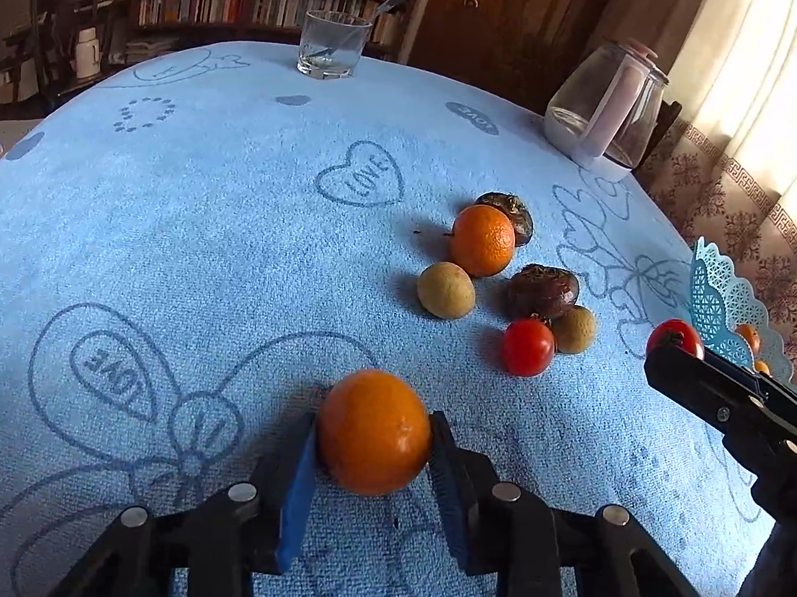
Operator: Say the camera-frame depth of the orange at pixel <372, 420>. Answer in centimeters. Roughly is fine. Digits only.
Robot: 10
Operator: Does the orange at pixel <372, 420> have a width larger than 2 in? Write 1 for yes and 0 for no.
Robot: 0
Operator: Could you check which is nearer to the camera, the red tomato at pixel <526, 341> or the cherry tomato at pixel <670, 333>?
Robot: cherry tomato
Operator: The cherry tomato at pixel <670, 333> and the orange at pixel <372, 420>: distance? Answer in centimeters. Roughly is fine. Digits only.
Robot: 12
